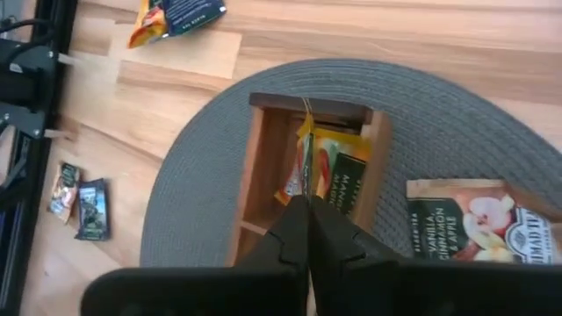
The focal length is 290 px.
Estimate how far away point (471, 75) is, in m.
0.17
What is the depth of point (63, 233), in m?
0.39
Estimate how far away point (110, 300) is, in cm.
3.5
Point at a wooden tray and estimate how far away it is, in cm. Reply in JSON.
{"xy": [342, 117], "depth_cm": 14.7}
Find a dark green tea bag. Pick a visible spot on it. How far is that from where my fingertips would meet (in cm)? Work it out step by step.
Where the fingertips would meet: at (306, 208), depth: about 10.9 cm
Dark green tea bag: at (94, 223), depth: about 34.7 cm
Forward = object depth - fingertip depth = 34.7 - 10.9 = 23.8 cm
Right of the fingertips: about -23.6 cm
Down from the fingertips: about 6.0 cm
Total distance = sqrt(forward^2 + right^2 + down^2) = sqrt(23.8^2 + (-23.6)^2 + 6.0^2) = 34.0 cm
